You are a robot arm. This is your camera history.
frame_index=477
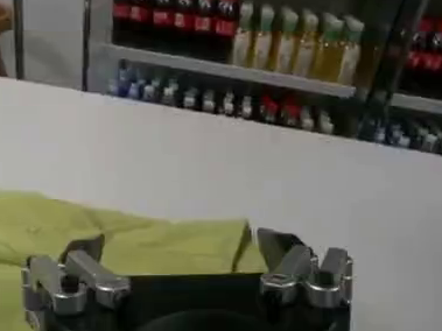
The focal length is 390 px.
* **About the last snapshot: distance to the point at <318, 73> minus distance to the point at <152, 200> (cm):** 95.6
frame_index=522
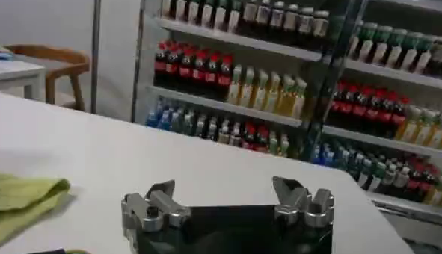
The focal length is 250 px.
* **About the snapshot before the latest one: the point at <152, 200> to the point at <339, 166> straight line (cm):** 29.8
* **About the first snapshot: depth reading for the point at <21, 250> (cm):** 29.6
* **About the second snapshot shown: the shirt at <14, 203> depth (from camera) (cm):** 33.5
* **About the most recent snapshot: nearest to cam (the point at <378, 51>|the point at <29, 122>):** point at <29, 122>
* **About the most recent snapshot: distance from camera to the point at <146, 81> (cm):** 140.0
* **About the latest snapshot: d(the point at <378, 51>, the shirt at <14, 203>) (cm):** 150.4
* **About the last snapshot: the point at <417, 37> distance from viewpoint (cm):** 123.0
